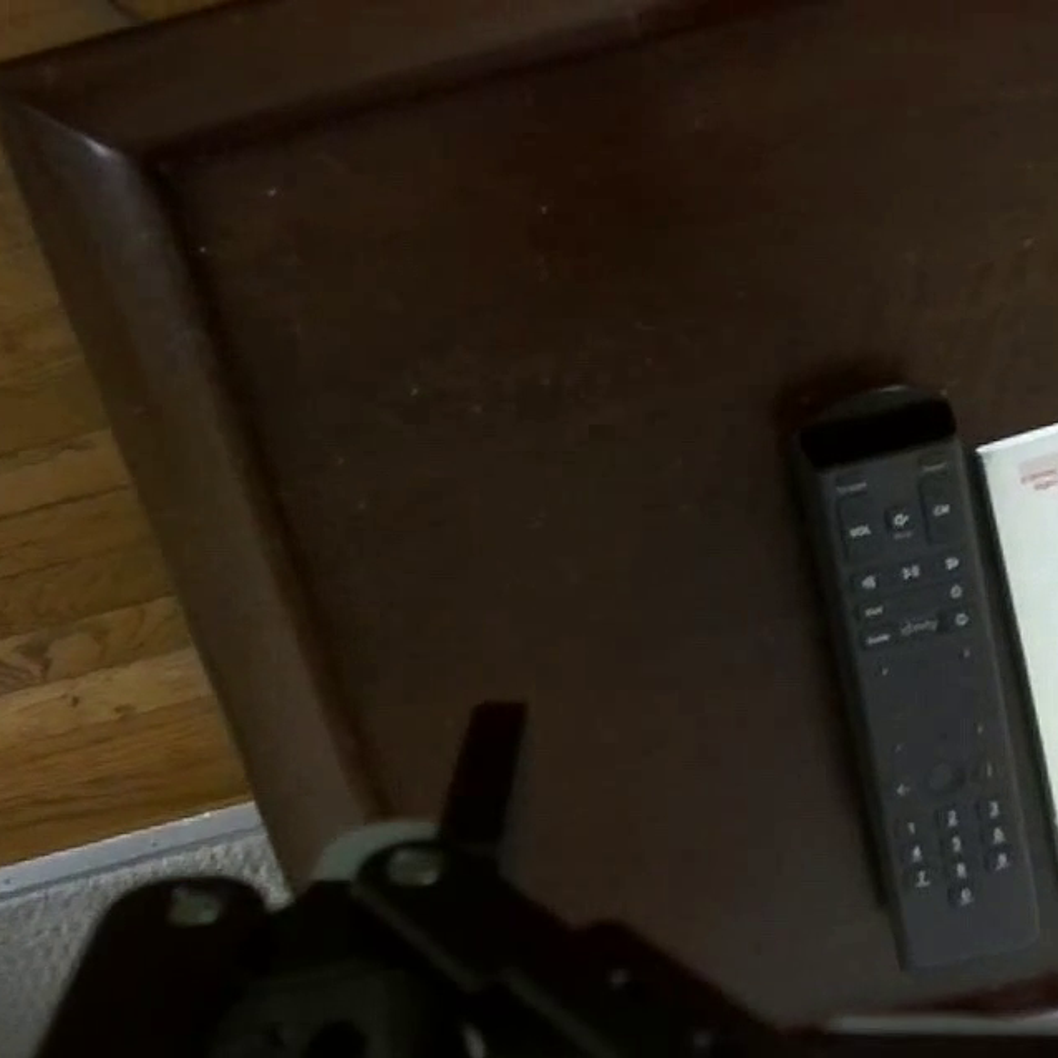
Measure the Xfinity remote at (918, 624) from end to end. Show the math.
True size ≈ 19.2 cm
Edges: (872, 393), (985, 954)
Size in the image = √((985 - 872)² + (954 - 393)²) = 572 px
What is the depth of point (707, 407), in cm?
39.0
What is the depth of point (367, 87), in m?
0.347
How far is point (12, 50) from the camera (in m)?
0.953
